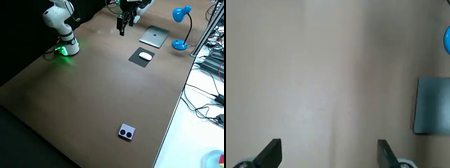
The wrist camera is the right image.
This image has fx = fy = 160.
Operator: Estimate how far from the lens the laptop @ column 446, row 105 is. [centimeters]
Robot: about 60.7 centimeters
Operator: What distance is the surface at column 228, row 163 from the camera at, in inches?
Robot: about 24.2 inches
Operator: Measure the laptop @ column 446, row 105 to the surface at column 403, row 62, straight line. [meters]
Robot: about 0.233 meters
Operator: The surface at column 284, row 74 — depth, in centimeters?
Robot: about 60.0 centimeters
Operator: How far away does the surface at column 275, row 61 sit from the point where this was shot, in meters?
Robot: about 0.597 meters
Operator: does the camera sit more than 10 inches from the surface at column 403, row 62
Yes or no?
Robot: yes
